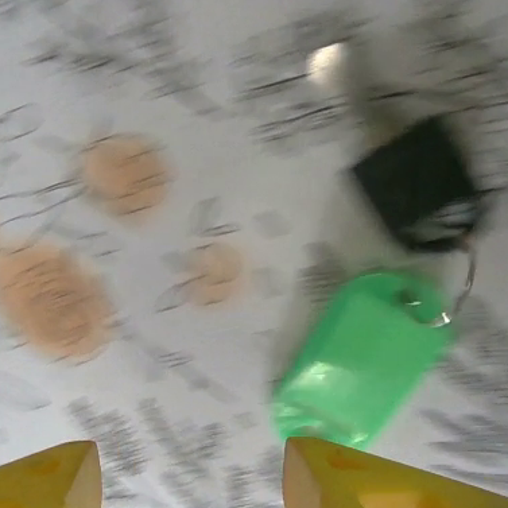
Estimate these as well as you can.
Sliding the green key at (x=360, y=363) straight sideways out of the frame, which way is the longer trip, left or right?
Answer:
left
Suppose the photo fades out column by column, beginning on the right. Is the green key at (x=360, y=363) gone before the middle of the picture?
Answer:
yes
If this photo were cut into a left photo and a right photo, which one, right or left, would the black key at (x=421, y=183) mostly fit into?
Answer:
right
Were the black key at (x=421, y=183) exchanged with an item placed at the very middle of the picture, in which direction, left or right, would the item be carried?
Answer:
right
